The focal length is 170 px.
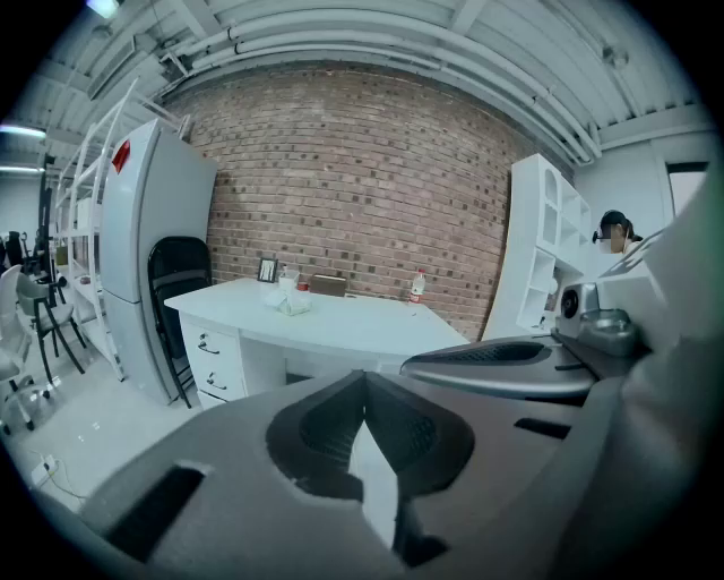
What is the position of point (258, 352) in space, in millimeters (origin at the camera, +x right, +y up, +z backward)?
(-472, -295, -677)

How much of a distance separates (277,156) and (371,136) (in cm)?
60.9

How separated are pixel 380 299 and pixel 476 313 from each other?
787mm

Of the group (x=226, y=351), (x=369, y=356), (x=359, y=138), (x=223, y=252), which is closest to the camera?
(x=369, y=356)

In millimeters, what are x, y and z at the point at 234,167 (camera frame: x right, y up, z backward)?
(-862, 815, -846)

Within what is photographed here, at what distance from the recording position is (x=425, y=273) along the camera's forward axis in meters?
1.074

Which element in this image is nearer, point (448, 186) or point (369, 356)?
point (369, 356)

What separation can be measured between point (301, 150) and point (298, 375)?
1514mm

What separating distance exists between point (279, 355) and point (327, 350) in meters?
0.678

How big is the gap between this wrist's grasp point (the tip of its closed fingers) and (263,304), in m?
0.690

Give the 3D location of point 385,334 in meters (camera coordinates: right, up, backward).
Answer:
(0.079, -0.164, -0.581)

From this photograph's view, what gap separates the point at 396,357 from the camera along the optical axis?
477 mm

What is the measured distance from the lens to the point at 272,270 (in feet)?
3.228

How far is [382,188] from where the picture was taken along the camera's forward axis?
950mm

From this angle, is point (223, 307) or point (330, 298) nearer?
point (223, 307)

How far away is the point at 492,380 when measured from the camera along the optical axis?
6.2 centimetres

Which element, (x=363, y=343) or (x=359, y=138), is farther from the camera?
(x=359, y=138)

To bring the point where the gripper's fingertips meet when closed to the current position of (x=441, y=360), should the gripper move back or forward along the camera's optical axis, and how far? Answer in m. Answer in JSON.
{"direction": "back", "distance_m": 0.019}

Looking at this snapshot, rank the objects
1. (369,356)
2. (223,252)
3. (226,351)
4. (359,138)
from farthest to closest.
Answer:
(223,252), (359,138), (226,351), (369,356)

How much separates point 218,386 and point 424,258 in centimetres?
131.0

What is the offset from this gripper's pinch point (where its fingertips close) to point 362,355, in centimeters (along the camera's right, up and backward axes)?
(-0.8, -14.3, -36.7)

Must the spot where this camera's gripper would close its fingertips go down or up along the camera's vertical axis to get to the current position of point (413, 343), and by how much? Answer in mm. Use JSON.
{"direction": "down", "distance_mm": 133}

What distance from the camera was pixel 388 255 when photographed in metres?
1.036

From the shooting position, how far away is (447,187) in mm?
964

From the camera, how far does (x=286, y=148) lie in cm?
85.5

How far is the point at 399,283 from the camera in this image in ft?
3.535

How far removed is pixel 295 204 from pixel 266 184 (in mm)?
253
